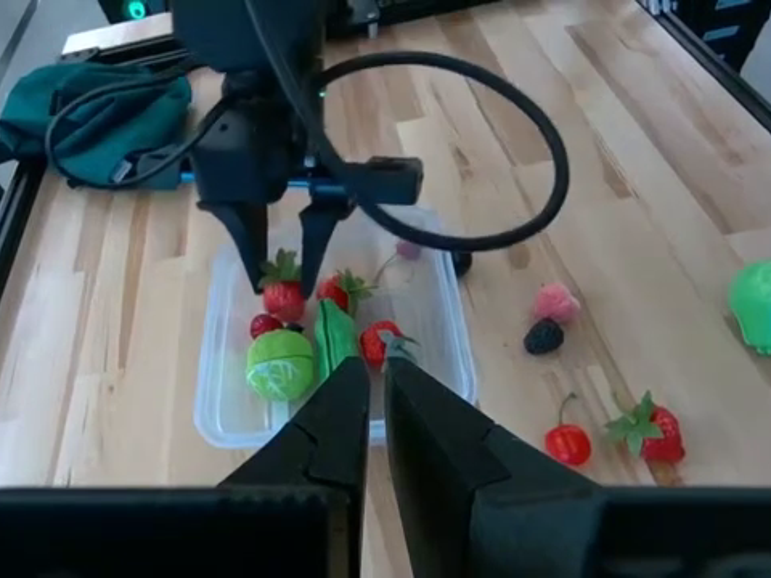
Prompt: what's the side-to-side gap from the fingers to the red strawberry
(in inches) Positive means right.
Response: 7.1

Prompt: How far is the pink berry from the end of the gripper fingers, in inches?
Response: 12.3

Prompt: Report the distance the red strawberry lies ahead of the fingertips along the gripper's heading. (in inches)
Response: 6.6

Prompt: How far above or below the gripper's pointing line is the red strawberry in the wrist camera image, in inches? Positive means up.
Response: -5.1

